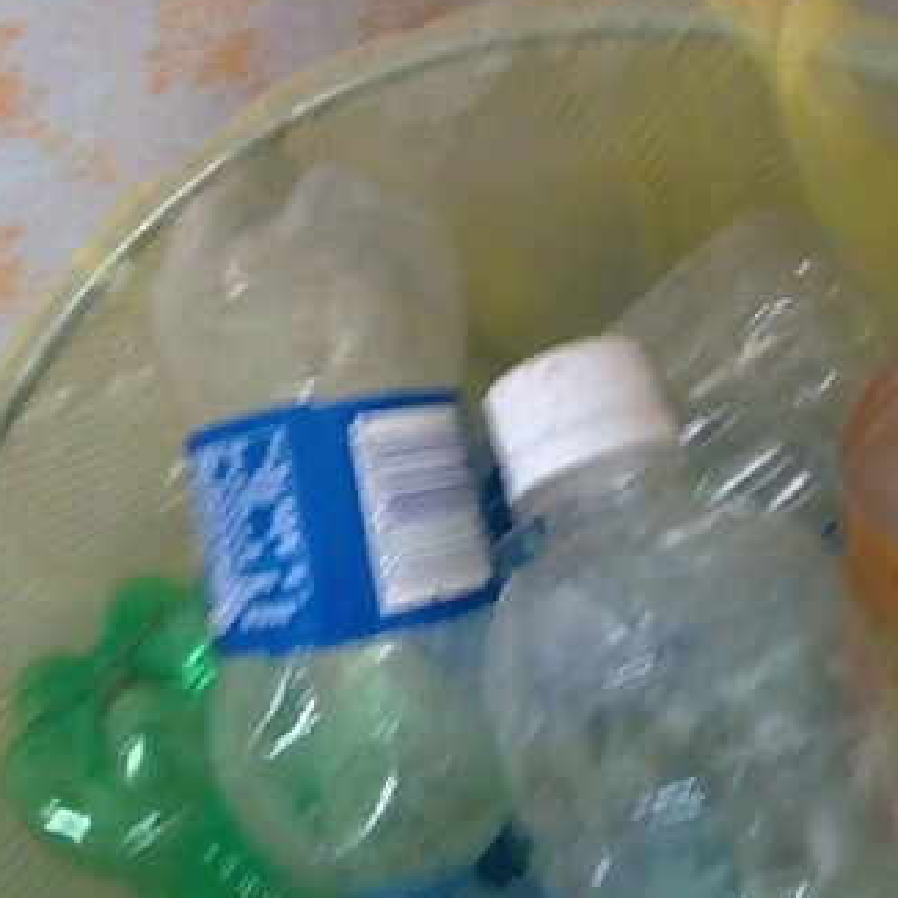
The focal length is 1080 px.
Q: in the gripper's own frame, how should the end effector translate to align with the bin at (414, 39)? Report lengths in mm. -> Left: 13 mm / up: 26 mm
Would a 200 mm advance of the TCP along its approach vector fall short of the bin at (414, 39)? Return a boolean. -> False
